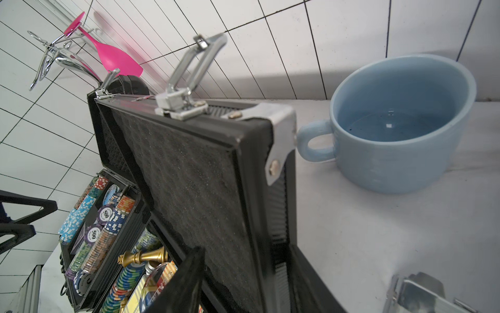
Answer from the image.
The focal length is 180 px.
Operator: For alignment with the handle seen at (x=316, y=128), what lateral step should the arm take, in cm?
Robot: right by 7.4
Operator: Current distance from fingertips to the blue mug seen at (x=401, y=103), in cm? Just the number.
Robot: 20.9
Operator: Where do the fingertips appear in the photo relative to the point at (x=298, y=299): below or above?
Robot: Above
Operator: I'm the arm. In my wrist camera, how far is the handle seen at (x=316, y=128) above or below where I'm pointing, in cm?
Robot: up by 3.0
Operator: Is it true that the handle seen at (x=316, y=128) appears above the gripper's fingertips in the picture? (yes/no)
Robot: Yes
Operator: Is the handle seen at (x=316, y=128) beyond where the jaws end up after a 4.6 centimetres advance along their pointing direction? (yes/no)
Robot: Yes
